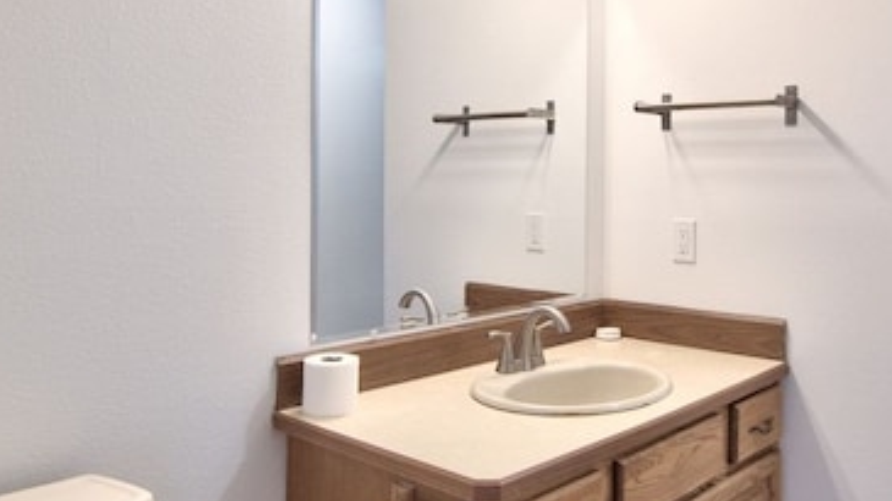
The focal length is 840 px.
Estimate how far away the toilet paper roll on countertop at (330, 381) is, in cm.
157.6
